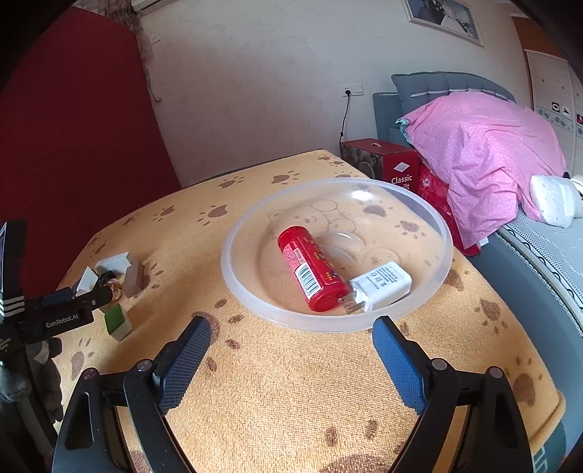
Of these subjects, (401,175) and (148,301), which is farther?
(401,175)

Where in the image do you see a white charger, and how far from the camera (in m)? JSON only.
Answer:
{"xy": [382, 286], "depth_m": 0.159}

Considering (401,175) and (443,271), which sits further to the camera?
(401,175)

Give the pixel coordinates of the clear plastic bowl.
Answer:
[237,291]

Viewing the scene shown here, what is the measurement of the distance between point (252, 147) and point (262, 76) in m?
0.54

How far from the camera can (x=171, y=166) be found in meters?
1.35

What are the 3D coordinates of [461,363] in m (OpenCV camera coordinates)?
(0.121, 0.077, 0.114)

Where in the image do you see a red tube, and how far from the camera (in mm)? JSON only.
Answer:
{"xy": [313, 269], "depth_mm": 178}

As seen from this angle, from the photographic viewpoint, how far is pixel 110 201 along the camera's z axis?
0.66 metres

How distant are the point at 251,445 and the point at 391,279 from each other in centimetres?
15.8

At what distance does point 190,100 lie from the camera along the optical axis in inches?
45.22

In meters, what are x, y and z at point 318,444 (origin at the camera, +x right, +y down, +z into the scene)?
(0.015, 0.115, 0.101)

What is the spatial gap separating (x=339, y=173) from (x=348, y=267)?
25.5cm

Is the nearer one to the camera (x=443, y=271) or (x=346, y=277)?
(x=443, y=271)

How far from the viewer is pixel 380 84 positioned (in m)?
1.23

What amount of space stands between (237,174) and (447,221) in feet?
3.56

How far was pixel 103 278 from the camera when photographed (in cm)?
25.9

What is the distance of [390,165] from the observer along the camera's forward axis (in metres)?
1.07

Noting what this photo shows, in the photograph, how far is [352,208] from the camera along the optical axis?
29.2cm

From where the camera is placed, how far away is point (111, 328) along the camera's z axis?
177mm
